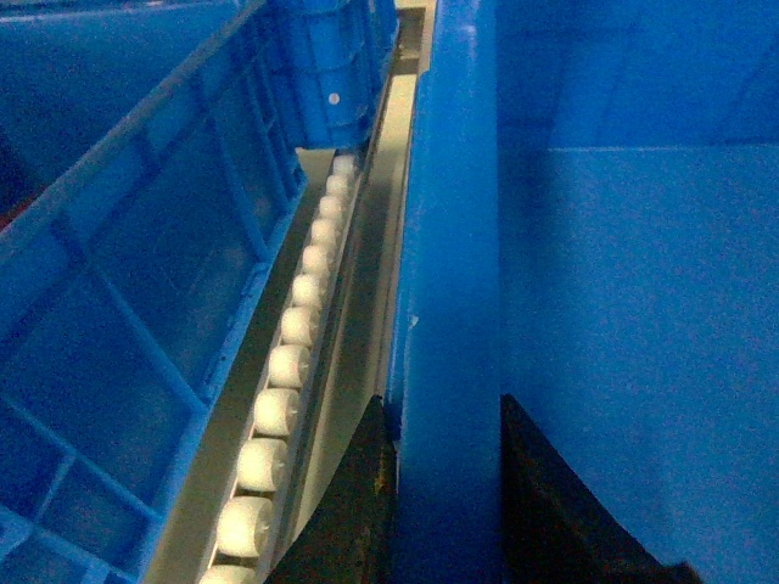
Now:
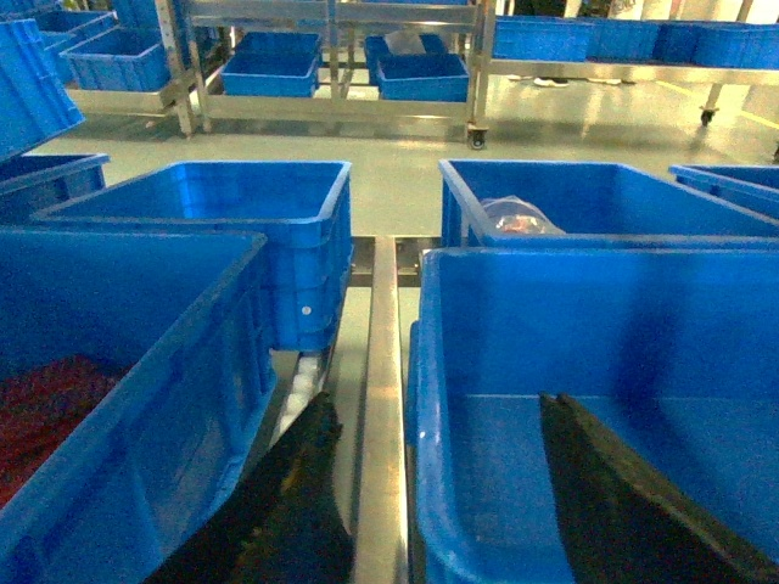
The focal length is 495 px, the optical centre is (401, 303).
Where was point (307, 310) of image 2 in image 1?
[335, 98]
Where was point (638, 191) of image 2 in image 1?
out of view
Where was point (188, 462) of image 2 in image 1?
[194, 272]
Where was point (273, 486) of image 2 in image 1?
on the gripper
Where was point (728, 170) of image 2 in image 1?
out of view
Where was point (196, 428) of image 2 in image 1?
[199, 236]
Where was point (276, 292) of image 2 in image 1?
[296, 78]
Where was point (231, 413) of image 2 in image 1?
[249, 218]
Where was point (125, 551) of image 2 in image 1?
[120, 362]
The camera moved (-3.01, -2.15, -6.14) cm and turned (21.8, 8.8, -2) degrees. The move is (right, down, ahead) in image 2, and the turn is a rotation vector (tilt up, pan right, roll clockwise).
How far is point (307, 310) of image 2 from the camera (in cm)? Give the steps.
Match in image 1: (335, 98)
Lens distortion: small
With the camera's turn undone = (335, 98) rotated by (-21.8, -8.8, 2) degrees = (267, 291)
Shift in x = 267 - 307 = -40 px
Pixels from centre = 267 - 401 = -134 px
Depth = (focal length * move right - pixels from centre * move ahead) / shift = (495 * (-3.01) - (-134) * (-6.14)) / (-40) = (-1489.95 - 822.76) / (-40) = -2312.71 / (-40) = 57.8 cm
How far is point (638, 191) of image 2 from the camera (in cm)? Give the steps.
Match in image 1: out of view, so can't triangulate
Depth ≈ 84.2 cm
